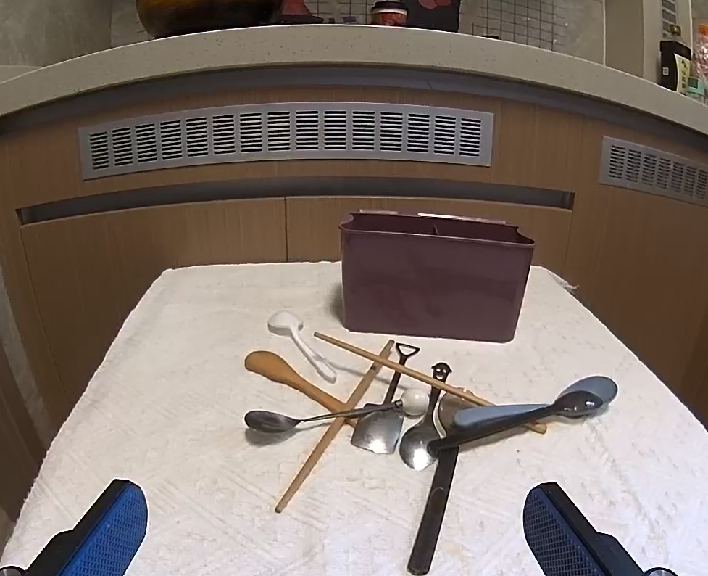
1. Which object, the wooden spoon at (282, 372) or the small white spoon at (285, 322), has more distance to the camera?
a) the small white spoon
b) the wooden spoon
a
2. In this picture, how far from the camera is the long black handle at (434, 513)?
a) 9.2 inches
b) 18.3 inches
a
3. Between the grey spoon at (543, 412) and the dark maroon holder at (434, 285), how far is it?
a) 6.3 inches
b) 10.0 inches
a
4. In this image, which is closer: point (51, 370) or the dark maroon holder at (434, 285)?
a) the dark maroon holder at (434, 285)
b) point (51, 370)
a
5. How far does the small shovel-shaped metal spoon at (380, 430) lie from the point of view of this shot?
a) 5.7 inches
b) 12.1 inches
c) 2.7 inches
b
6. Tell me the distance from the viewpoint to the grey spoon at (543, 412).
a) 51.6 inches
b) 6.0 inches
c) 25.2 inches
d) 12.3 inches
d
